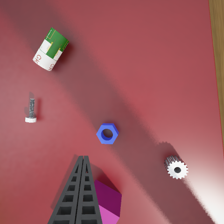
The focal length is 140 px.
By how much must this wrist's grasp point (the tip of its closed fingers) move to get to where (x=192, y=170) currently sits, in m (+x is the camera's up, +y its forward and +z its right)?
(-0.060, 0.130, 0.153)

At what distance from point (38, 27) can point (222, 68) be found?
0.851 m

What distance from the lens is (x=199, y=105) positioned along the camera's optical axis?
0.225 metres

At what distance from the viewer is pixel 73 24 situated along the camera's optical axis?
23.7 cm

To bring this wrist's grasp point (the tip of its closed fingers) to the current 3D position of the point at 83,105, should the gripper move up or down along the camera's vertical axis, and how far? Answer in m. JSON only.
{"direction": "up", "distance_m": 0.049}

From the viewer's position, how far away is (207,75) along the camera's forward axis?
219 mm

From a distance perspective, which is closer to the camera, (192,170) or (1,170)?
(192,170)

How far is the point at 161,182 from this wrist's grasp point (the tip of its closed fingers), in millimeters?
195

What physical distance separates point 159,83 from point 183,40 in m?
0.070

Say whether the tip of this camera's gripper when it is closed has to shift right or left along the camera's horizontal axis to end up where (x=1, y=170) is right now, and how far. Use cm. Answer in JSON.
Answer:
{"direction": "left", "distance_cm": 22.4}

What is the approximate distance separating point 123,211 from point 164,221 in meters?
0.071

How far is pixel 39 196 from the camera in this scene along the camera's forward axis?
28.5cm

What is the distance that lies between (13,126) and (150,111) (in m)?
0.274

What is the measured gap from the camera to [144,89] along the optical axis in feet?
0.764

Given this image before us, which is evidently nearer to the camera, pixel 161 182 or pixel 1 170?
pixel 161 182

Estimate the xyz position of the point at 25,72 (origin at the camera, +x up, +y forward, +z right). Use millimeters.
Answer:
(77, 258, -168)

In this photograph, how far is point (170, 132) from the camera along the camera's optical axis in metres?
0.235

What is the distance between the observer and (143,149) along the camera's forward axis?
244 millimetres

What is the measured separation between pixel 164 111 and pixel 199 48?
0.344ft

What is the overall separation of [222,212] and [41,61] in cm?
38.1

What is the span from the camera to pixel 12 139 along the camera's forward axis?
0.279m

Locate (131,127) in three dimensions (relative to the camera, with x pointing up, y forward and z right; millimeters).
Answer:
(-26, 242, 33)

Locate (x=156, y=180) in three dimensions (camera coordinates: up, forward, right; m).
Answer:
(-0.118, 0.247, 0.077)

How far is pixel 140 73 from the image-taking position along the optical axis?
0.758 feet
